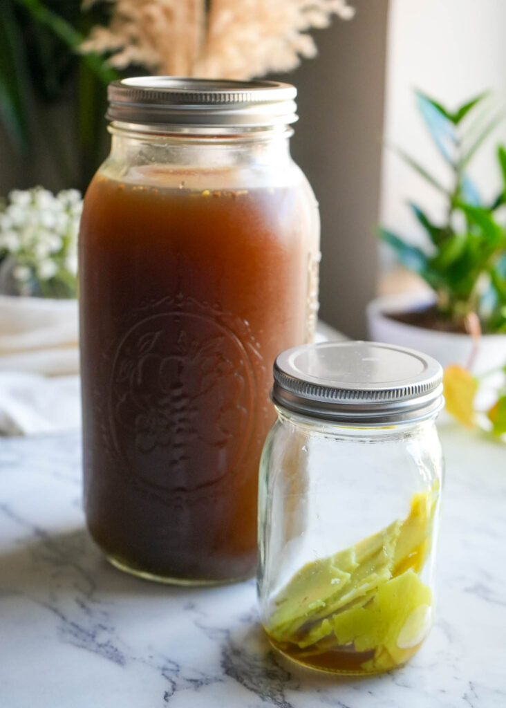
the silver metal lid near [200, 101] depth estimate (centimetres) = 63.6
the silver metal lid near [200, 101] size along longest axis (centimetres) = 8.8
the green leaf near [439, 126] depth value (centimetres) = 104.1
